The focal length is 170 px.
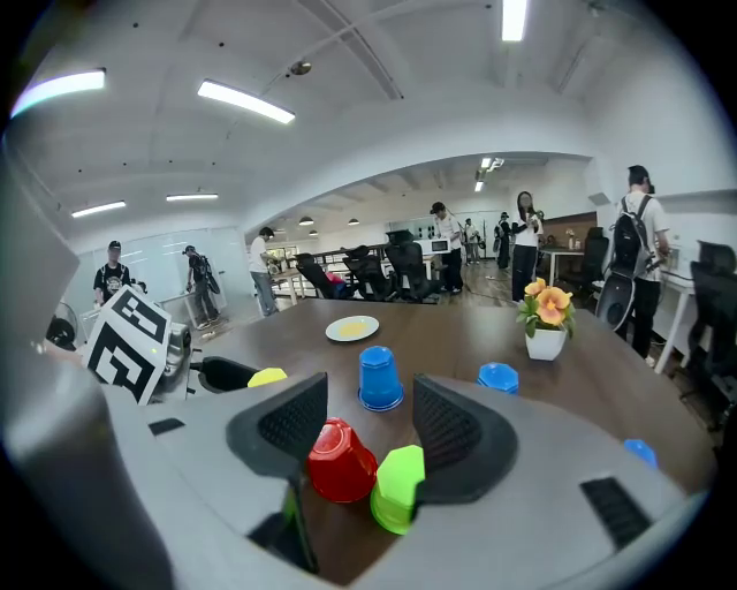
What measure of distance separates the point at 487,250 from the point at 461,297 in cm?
346.9

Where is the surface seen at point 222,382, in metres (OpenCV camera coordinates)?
(-0.186, 0.114, 0.165)

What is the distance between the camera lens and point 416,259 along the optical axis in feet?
5.744

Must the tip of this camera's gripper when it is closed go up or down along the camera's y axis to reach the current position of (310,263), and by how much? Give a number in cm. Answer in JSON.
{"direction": "up", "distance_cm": 37.2}

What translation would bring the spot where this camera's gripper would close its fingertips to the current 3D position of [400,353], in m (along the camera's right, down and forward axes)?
(0.072, 0.081, 0.256)

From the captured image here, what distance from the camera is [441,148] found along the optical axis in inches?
73.83

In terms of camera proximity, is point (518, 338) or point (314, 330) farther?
point (314, 330)

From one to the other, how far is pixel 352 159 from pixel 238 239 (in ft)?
14.307

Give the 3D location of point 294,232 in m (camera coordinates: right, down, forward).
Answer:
(-2.559, -1.998, 5.399)

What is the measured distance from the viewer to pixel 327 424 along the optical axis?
0.136 metres

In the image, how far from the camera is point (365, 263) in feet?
6.436

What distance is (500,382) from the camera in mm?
149

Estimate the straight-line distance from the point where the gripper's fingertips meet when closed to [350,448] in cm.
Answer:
7.8

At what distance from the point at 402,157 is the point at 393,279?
183.2 centimetres

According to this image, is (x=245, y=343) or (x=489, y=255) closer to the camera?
(x=245, y=343)

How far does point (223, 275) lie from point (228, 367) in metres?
5.735

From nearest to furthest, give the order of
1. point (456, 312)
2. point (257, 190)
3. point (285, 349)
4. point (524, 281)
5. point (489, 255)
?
point (285, 349) < point (456, 312) < point (524, 281) < point (257, 190) < point (489, 255)

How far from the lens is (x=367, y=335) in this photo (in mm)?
454

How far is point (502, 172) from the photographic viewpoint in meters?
3.701

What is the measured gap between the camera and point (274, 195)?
3581mm

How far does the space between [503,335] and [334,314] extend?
1.795 ft

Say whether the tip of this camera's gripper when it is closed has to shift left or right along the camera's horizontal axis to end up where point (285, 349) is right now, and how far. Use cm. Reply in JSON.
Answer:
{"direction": "left", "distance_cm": 22.2}

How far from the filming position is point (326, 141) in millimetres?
2569

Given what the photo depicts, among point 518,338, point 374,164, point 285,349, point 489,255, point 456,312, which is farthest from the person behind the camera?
point 489,255

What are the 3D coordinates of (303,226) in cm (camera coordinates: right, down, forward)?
(-219.4, -213.8, 529.4)

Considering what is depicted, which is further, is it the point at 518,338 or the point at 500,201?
the point at 500,201

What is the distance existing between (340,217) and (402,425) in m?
5.667
